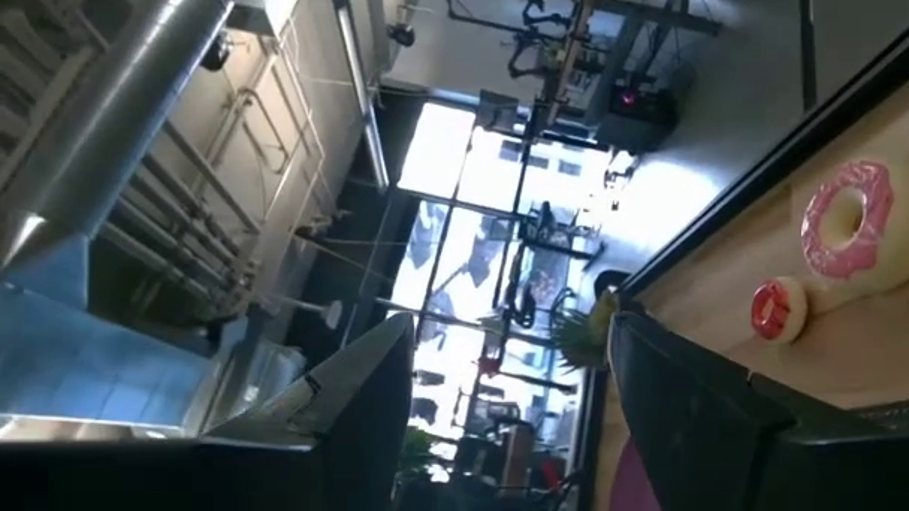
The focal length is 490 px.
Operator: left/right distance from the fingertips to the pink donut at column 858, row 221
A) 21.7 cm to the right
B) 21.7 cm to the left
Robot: A
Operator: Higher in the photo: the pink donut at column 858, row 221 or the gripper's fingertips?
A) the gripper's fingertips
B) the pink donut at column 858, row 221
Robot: B
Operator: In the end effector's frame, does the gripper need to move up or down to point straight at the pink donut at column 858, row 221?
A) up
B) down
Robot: B
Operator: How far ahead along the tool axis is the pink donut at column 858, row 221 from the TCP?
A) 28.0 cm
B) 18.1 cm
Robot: B
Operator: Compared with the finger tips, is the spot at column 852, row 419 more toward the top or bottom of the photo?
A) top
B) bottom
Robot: B
